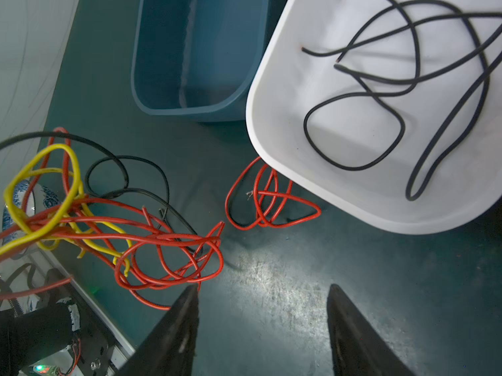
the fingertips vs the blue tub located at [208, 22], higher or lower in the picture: Lower.
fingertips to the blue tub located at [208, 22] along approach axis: 28.2 centimeters.
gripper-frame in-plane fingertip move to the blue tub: 6.7 centimeters left, then 11.8 centimeters up.
